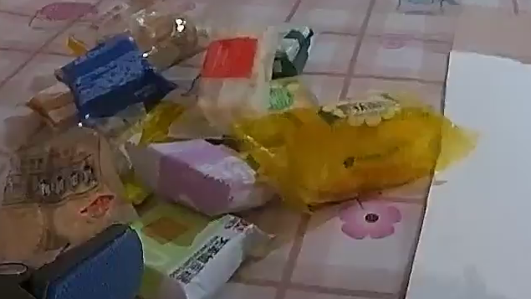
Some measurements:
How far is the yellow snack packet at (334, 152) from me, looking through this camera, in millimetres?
Approximately 306 millimetres.

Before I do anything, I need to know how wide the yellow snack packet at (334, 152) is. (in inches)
Something like 2.0 inches.

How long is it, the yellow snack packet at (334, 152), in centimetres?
10.9 centimetres or so.

